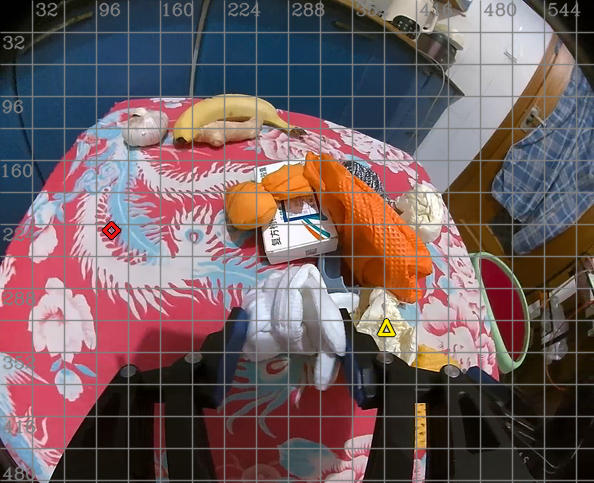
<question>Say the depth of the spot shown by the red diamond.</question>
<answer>Looks like 5.4in.</answer>
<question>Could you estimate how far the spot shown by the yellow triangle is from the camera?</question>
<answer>Depth: 5.0in.</answer>
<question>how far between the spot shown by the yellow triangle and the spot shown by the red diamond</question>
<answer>8.2in</answer>
